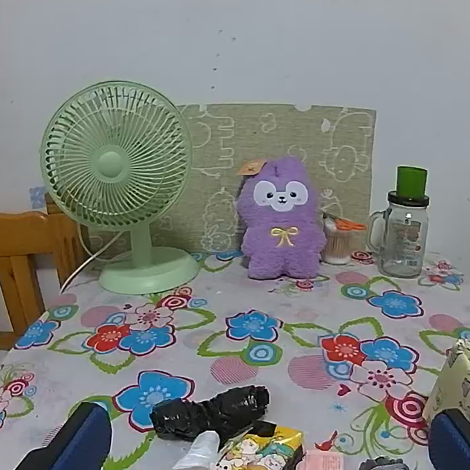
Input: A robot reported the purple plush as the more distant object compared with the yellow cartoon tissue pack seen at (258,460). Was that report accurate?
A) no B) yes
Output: B
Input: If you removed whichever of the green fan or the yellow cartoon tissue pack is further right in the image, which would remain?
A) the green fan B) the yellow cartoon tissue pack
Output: A
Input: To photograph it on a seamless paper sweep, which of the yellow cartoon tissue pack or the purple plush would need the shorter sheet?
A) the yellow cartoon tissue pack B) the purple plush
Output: A
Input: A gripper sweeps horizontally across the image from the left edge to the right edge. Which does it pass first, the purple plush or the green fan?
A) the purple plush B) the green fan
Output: B
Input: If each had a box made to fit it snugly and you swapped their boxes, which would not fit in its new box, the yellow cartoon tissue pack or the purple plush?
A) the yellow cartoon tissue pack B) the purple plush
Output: B
